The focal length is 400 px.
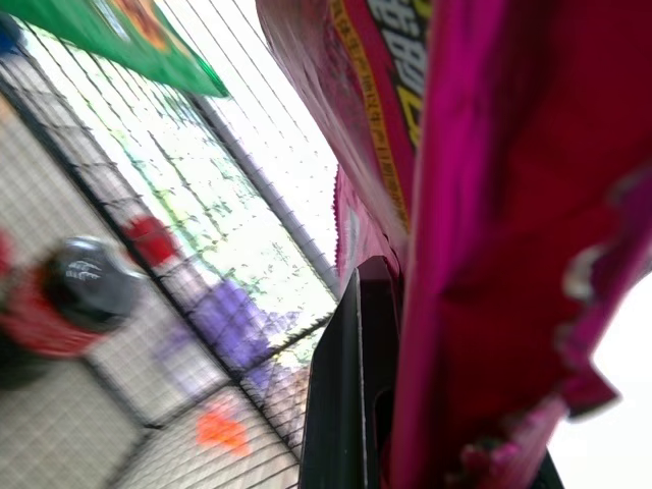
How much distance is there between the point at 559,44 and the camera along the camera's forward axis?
0.135 ft

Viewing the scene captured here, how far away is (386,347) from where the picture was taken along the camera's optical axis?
66 millimetres

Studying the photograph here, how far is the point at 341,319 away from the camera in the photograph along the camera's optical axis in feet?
0.24

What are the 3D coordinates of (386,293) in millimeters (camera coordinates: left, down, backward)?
(-13, 10, -76)

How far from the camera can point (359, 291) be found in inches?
3.06

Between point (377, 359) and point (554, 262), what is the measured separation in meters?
0.03

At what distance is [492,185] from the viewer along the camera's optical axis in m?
0.05

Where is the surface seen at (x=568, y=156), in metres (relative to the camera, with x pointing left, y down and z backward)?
(-0.028, -0.010, -0.044)

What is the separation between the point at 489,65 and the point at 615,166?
0.02m

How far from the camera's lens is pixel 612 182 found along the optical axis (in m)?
0.04

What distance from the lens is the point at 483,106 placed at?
4.5 cm

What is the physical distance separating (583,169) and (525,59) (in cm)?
1.4

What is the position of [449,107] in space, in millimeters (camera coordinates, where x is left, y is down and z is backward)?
(-15, -16, -46)

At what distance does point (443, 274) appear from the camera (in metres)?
0.05

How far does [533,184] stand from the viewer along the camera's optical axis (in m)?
0.05

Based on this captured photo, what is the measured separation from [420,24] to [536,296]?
4.1 centimetres
